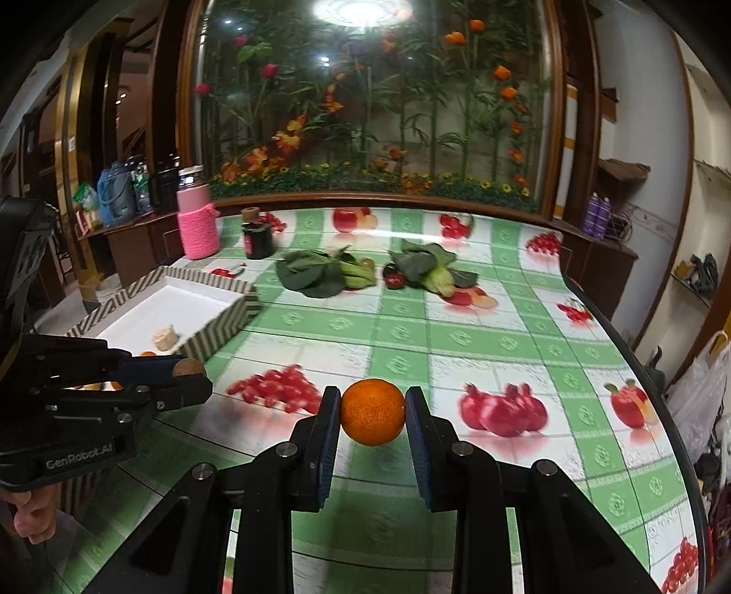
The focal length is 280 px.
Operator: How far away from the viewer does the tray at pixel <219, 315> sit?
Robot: 9.9 inches
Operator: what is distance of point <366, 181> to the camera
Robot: 45.2 inches
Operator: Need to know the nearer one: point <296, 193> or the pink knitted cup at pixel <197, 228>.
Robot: the pink knitted cup at pixel <197, 228>
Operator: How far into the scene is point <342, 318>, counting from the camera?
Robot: 12.7 inches
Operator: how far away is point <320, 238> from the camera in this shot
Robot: 20.8 inches
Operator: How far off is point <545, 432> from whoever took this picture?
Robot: 7.7 inches
